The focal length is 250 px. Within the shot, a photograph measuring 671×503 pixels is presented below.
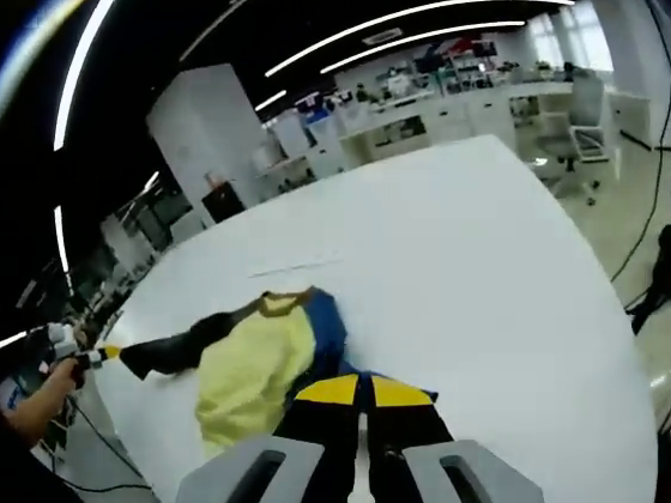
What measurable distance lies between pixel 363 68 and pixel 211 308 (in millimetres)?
6298

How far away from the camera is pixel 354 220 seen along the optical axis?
62.1 cm

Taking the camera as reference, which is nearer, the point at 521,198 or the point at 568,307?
the point at 568,307

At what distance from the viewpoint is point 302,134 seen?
7.698 feet

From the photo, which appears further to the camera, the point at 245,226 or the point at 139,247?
the point at 139,247

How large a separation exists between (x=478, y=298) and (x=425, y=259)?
0.125 meters

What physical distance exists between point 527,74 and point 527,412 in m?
5.147

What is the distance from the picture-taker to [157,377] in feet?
1.515

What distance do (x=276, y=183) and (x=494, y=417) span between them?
3184 millimetres

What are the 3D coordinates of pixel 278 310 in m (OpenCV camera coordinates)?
(-0.105, 0.108, 0.448)

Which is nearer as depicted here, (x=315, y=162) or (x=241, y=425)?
(x=241, y=425)

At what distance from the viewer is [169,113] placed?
2402 millimetres

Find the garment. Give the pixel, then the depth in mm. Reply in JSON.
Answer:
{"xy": [254, 352], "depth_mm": 367}

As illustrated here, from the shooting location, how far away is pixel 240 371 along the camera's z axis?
33.0 cm

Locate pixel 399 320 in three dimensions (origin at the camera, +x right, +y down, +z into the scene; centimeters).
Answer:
(8.5, 9.2, 32.2)

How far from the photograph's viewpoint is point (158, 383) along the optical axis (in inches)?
17.31

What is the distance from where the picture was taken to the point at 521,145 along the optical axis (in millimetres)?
2194

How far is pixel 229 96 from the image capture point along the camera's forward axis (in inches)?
109.39
